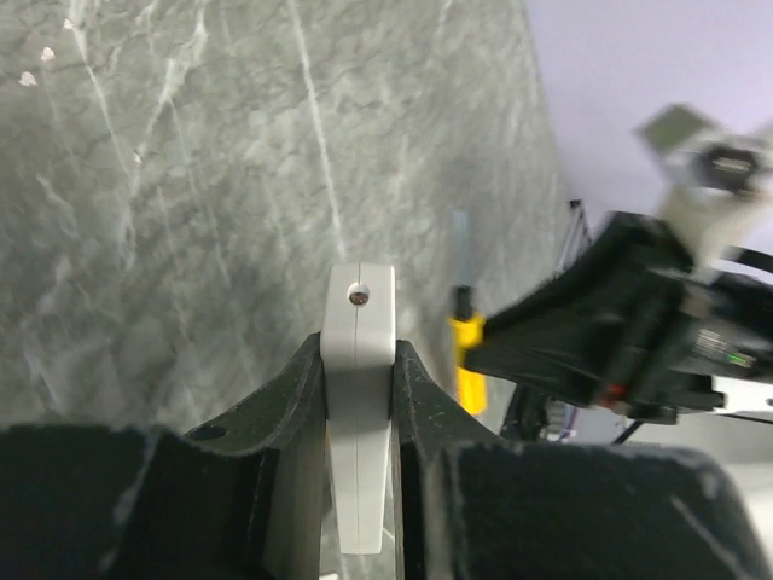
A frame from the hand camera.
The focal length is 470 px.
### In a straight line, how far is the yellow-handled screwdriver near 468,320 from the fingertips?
13.6 centimeters.

